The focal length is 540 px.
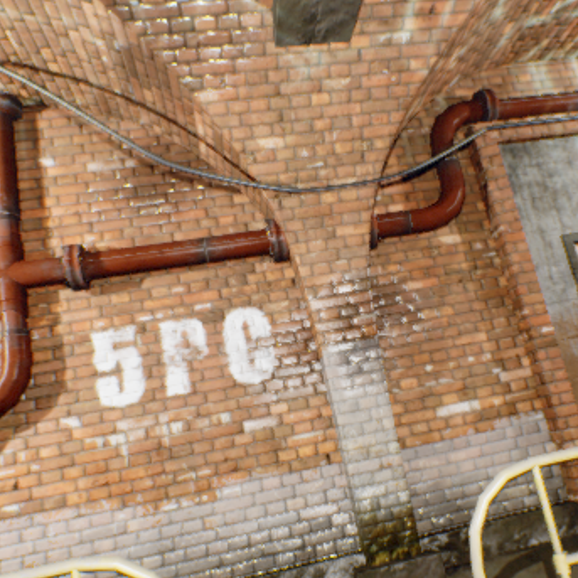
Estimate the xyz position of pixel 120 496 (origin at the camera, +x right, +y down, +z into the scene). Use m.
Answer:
(-1.24, 1.55, 3.97)

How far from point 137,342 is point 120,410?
536mm

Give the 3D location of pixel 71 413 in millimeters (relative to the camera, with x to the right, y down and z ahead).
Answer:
(-1638, 962, 4129)

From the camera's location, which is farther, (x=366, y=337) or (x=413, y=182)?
(x=413, y=182)

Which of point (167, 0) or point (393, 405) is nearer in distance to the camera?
point (167, 0)

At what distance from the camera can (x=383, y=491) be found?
12.9 ft

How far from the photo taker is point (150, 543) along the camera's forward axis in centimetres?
389

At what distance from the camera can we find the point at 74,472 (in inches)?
158

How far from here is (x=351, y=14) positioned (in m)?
3.78

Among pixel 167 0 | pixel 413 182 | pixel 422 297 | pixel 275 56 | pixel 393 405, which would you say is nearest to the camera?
pixel 167 0

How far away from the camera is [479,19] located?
4352 mm

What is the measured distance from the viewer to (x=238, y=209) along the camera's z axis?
473cm

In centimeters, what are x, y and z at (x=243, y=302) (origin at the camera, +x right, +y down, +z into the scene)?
(-37, 13, 449)

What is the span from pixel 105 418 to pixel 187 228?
1676 millimetres

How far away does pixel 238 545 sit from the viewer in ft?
12.9

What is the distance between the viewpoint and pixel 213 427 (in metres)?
4.17

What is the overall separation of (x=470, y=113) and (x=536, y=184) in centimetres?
89

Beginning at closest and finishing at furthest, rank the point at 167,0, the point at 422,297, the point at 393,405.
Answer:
the point at 167,0 < the point at 393,405 < the point at 422,297

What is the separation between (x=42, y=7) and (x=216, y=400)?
9.79ft

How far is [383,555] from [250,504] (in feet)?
3.44

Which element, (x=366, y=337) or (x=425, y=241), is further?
(x=425, y=241)

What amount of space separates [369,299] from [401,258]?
24.2 inches

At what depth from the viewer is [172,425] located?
4152mm
